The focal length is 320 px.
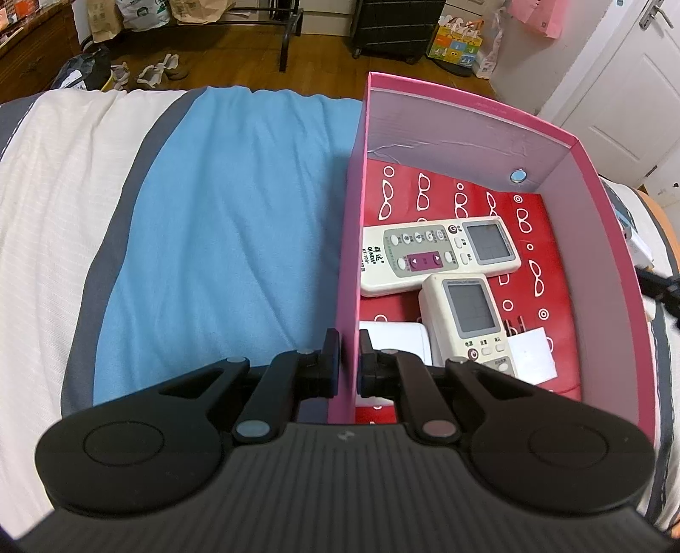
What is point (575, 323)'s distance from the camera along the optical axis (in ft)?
0.706

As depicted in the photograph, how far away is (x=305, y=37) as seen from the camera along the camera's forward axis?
4.003 feet

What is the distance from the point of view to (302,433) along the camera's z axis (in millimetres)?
59

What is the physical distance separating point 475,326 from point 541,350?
0.214 ft

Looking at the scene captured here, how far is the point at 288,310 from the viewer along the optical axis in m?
0.217

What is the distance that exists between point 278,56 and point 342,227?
3.975 feet

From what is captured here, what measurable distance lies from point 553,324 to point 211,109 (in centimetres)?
39.9

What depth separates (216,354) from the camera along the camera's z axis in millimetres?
192

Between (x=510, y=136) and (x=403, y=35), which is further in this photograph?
(x=403, y=35)

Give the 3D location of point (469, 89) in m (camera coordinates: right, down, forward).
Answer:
(0.609, -0.843, 1.284)

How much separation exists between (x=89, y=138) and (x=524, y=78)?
1573 mm

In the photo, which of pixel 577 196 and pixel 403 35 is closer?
pixel 577 196

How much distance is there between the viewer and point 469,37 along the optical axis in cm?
119.7

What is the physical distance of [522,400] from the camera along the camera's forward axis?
2.50 inches

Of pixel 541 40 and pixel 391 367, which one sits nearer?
pixel 391 367

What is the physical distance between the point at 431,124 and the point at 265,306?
7.54 inches

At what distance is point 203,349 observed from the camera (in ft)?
0.630

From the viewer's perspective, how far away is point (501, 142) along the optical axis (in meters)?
0.243

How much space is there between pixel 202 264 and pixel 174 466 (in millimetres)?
192

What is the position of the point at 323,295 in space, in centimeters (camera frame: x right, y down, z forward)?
(-1.4, 2.3, 22.7)

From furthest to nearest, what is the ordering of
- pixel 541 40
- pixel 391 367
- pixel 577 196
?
1. pixel 541 40
2. pixel 577 196
3. pixel 391 367

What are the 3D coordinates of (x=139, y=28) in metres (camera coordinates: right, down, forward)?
(-0.831, -0.954, 0.811)

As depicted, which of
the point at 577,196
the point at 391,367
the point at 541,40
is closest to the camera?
the point at 391,367
